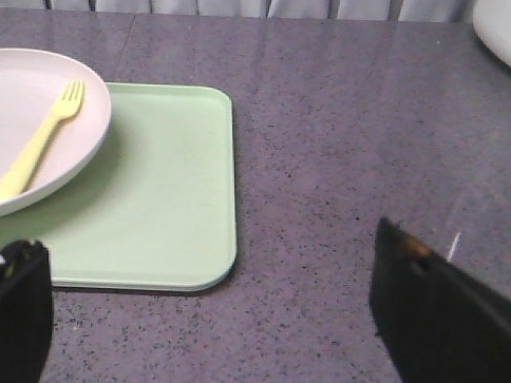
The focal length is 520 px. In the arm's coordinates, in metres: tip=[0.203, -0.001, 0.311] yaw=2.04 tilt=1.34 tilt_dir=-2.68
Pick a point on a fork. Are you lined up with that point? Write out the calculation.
Fork: at (40, 139)
Going straight down, the gripper lands: below the picture
Error right in the picture ≈ -0.151 m
Error up in the picture ≈ 0.320 m
Picture right, in the arm's axes = (cos(yaw), sin(yaw)) = (cos(2.04), sin(2.04)) = (-0.452, 0.892)
Picture up, in the arm's axes = (-sin(yaw), cos(yaw)) = (-0.892, -0.452)
Move = error right × picture right + error up × picture up = -0.151 × (-0.452, 0.892) + 0.320 × (-0.892, -0.452) = (-0.217, -0.279) m
Goal = tip + move = (0.203, -0.001) + (-0.217, -0.279) = (-0.014, -0.280) m
Distance to move = √((-0.217)² + (-0.279)²) = 0.353 m
Lined up (within 0.02 m)? 0.353 ≥ 0.02, so no
